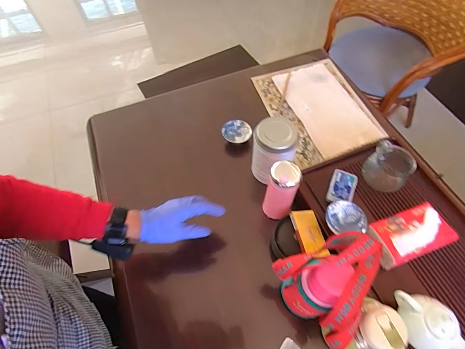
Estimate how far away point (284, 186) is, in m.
0.569
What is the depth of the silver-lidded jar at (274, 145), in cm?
64.5
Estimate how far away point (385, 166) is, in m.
0.578
